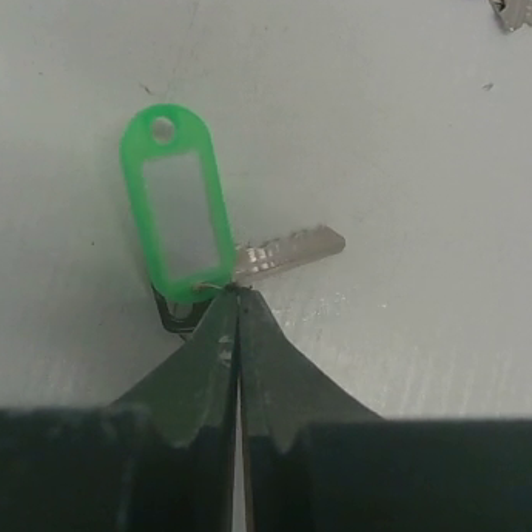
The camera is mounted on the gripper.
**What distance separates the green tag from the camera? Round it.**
16 cm

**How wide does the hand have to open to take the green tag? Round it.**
2 cm

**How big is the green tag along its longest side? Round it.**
5 cm

